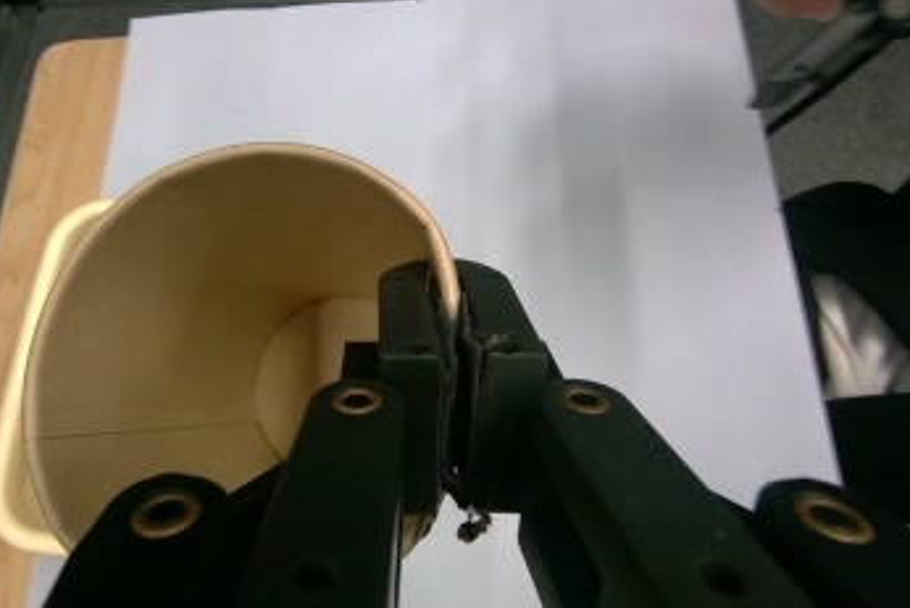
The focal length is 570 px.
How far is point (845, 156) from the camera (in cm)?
105.0
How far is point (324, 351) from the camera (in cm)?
19.2
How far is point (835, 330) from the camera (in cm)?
39.6
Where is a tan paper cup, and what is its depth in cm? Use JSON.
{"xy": [211, 298], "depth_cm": 16.9}
